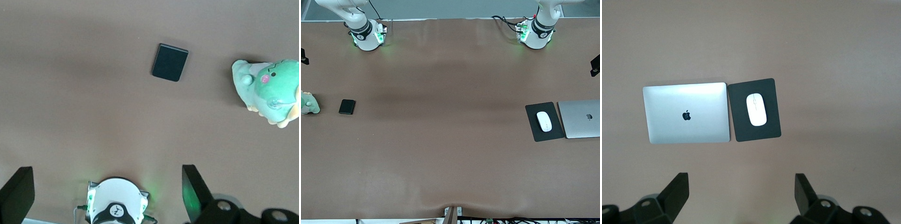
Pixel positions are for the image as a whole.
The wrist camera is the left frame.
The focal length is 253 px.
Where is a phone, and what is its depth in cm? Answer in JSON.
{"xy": [170, 61], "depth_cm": 62.8}
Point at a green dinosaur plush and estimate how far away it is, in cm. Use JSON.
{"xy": [275, 90], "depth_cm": 46.7}
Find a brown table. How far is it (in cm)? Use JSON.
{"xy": [45, 19], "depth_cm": 62.1}
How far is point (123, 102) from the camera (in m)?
0.682
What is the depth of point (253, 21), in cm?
58.7
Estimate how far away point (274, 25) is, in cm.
58.7
